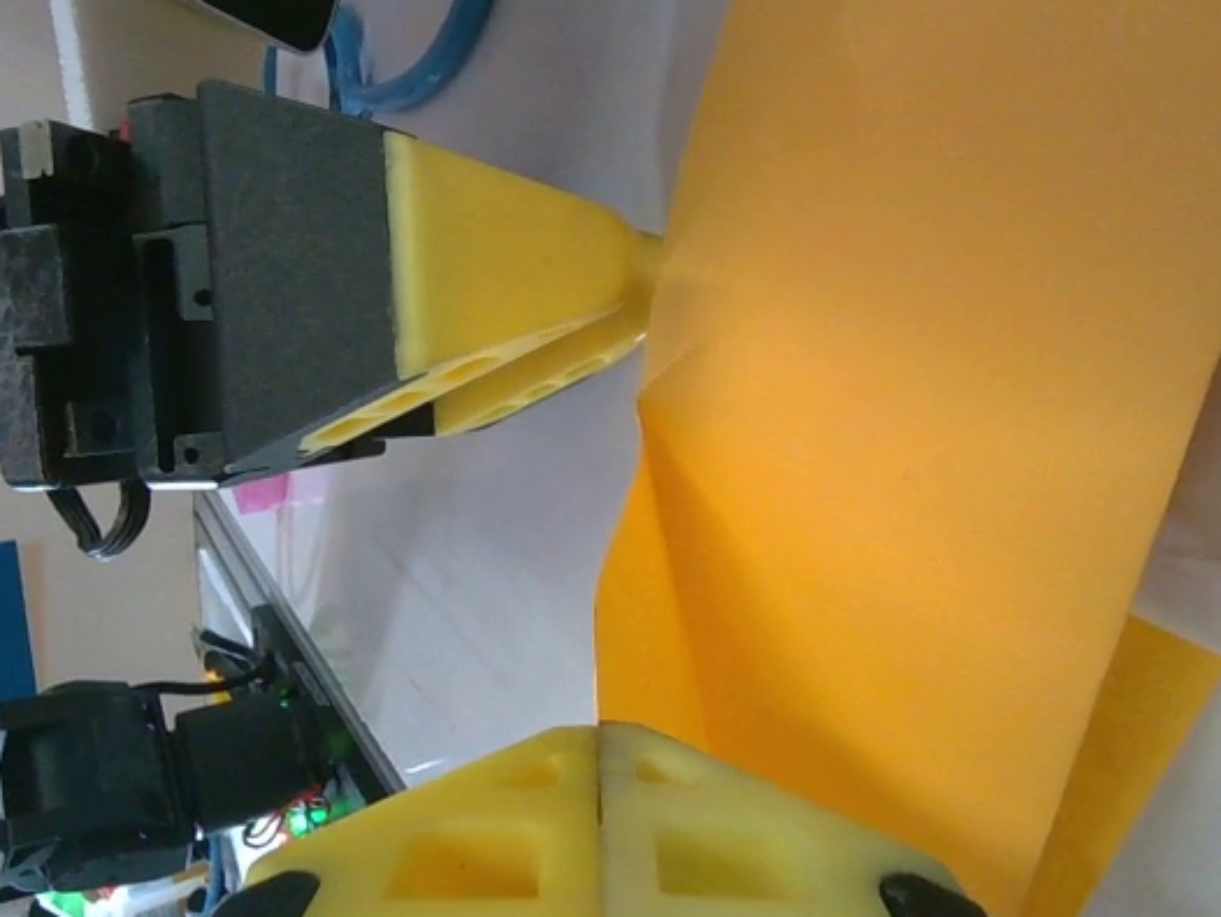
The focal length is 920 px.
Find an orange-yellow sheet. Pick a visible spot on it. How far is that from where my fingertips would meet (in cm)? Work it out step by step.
Where the fingertips would meet: pixel (600, 772), depth ≈ 9.4 cm
Orange-yellow sheet: pixel (1001, 114), depth ≈ 12.7 cm
Forward = object depth - fingertip depth = 12.7 - 9.4 = 3.3 cm
Right of the fingertips ≈ 5.7 cm
Down from the fingertips ≈ -8.0 cm
Straight-line distance = √(forward² + right² + down²) = √(3.3² + 5.7² + (-8.0)²) = 10.4 cm
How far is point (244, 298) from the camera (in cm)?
13.8
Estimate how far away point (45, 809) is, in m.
0.382
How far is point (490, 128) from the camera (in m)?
0.255
